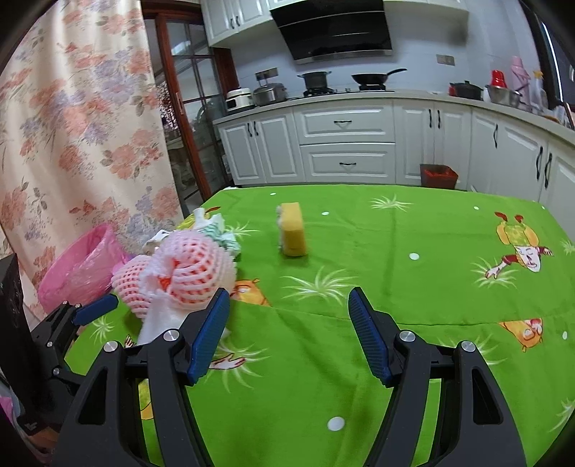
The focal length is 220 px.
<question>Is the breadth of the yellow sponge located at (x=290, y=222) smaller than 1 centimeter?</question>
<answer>No</answer>
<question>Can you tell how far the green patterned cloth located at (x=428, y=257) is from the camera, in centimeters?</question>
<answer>The green patterned cloth located at (x=428, y=257) sits about 22.6 centimeters away.</answer>
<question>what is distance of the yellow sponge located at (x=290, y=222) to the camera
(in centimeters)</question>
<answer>25.5 centimeters, roughly.</answer>
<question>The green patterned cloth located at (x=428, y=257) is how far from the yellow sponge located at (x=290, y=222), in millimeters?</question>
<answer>About 171 millimeters.</answer>
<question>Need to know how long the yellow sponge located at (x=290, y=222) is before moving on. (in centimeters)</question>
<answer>6.9 centimeters or so.</answer>
